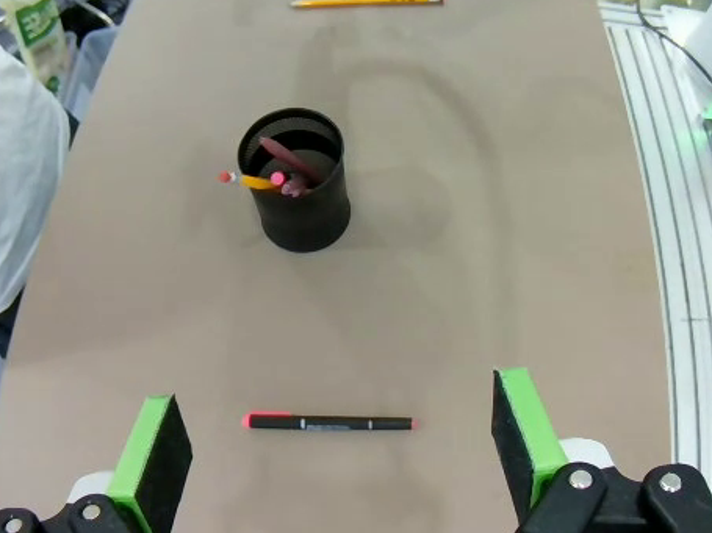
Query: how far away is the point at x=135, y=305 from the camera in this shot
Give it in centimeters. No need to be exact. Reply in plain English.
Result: In this image, the depth of the point at x=135, y=305 is roughly 49 centimeters.
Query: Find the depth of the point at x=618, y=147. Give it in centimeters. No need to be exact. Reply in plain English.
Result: The range from the camera to the point at x=618, y=147 is 53 centimeters.
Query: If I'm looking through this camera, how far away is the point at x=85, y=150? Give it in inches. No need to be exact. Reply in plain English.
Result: The point at x=85, y=150 sits 22 inches from the camera.
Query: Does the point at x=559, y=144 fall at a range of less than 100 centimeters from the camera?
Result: yes
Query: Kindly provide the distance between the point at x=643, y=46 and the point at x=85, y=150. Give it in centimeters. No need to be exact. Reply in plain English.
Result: The distance separating the point at x=643, y=46 and the point at x=85, y=150 is roughly 80 centimeters.
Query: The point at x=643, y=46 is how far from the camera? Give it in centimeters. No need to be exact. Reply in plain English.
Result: In this image, the depth of the point at x=643, y=46 is roughly 76 centimeters.
